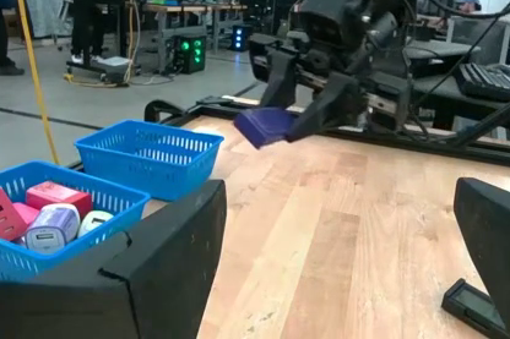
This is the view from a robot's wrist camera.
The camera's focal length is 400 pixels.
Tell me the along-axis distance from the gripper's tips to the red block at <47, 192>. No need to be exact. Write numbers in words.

twenty-three centimetres

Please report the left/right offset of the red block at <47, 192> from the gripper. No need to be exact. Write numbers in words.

left twenty-five centimetres

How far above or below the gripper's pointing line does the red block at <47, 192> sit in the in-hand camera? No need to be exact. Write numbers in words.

down thirteen centimetres

